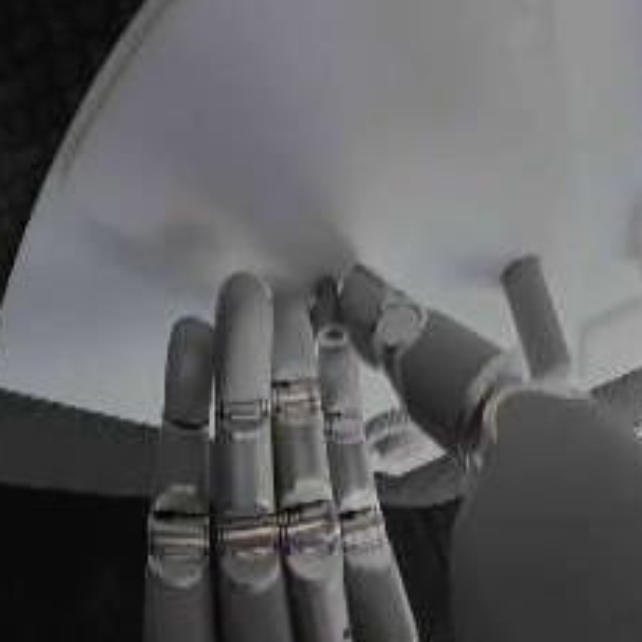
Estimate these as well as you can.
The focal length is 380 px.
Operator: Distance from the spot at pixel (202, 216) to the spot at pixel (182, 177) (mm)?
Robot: 12 millimeters.
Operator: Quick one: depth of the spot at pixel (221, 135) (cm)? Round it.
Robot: 9 centimeters.
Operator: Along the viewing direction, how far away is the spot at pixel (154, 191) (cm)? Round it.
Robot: 9 centimeters.
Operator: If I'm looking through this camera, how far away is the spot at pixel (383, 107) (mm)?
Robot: 86 millimeters.
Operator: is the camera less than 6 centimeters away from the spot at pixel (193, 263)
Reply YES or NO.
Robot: NO.
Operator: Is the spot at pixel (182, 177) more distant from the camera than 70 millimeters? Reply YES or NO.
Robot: YES.
